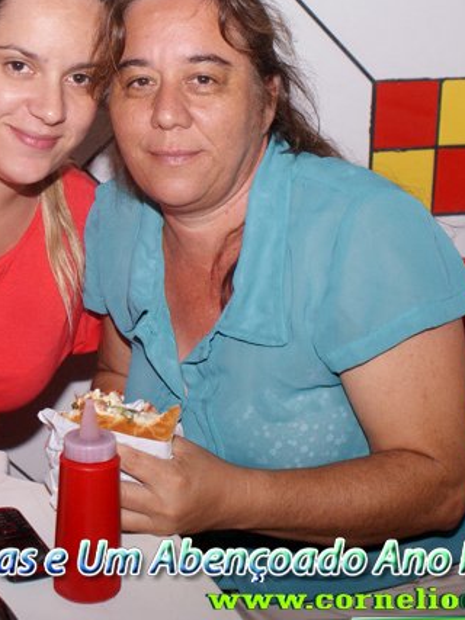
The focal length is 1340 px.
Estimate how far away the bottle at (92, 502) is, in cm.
99.9
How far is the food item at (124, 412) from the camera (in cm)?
120.0
